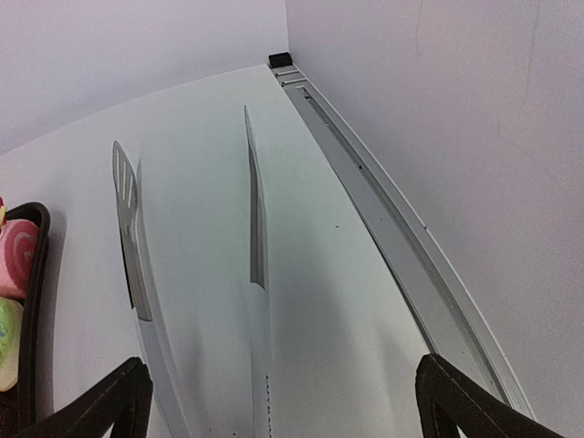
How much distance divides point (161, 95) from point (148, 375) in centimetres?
34.9

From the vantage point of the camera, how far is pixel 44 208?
20.5 cm

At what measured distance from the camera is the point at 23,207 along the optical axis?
0.207 metres

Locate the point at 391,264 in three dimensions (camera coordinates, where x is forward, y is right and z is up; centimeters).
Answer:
(19.7, 7.0, -2.9)

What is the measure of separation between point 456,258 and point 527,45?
0.137 m

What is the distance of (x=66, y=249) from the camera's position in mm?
205

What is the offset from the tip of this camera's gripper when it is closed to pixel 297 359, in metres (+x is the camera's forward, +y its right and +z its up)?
(0.055, 0.006, -0.019)

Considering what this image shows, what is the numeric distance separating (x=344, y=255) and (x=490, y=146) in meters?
0.105

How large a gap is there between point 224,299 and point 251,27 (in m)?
0.354

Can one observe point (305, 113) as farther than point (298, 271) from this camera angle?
Yes

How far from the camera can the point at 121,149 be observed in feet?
0.931

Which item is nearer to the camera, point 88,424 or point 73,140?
point 88,424

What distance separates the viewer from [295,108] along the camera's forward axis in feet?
1.050

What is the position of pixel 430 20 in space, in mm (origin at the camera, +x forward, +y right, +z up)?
(141, 82, 113)

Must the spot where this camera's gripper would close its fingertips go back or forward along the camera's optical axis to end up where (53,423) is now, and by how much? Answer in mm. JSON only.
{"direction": "back", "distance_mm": 42}

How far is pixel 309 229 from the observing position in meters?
0.201

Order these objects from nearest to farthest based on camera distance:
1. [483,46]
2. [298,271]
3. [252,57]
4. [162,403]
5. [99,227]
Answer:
1. [483,46]
2. [162,403]
3. [298,271]
4. [99,227]
5. [252,57]

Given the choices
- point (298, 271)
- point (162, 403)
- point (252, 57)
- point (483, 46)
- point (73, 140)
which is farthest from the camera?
point (252, 57)

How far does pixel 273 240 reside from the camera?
198 mm

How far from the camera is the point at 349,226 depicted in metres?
0.200

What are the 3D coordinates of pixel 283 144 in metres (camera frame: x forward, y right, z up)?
(0.261, -0.002, 0.064)

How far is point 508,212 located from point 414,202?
0.296 ft

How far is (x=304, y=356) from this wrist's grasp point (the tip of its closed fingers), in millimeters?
60

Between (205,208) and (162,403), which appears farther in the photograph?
(205,208)

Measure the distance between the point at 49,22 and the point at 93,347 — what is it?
38.0 centimetres

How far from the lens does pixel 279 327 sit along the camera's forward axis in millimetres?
161

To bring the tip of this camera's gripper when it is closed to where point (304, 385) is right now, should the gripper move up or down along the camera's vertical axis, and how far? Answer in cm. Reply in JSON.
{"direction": "down", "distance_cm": 2.9}
